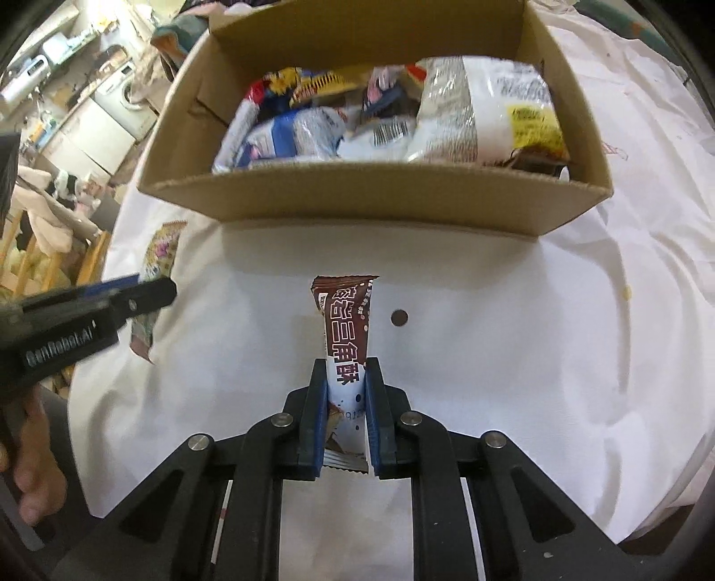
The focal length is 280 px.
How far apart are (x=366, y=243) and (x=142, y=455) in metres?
0.263

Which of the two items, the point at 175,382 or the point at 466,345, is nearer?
the point at 466,345

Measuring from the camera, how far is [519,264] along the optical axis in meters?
0.160

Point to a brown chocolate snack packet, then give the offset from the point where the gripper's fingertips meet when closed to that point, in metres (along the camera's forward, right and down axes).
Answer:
(346, 322), offset (-0.004, -0.001, -0.025)

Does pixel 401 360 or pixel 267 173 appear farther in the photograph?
pixel 401 360

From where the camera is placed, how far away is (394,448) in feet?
0.223

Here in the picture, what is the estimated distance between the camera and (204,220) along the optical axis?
24.7 cm

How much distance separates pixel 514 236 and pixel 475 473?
0.542 ft

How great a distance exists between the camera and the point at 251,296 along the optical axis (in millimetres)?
202

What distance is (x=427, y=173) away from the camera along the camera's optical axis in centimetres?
11.1

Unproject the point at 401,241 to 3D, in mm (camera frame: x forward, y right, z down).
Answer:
(188, 39, -39)

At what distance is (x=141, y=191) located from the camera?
6.19 inches

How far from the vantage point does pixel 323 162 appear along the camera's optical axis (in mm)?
115

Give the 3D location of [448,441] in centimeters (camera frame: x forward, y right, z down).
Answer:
(6.5, 2.8, 4.0)

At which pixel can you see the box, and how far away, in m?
(358,206), 0.171 m

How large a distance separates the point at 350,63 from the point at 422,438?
31.1 cm

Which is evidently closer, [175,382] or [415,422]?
[415,422]

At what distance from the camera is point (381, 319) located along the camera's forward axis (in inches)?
6.83

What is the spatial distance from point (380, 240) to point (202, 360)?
0.543ft
